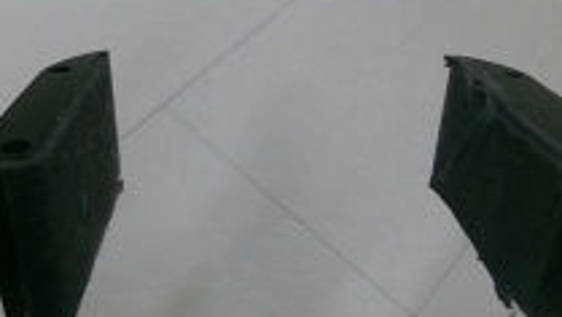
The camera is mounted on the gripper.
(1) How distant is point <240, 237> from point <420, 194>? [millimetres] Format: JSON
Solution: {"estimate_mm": 53}
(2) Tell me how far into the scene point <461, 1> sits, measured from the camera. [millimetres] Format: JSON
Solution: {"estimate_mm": 208}
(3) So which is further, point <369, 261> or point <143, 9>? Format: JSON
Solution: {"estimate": "point <143, 9>"}
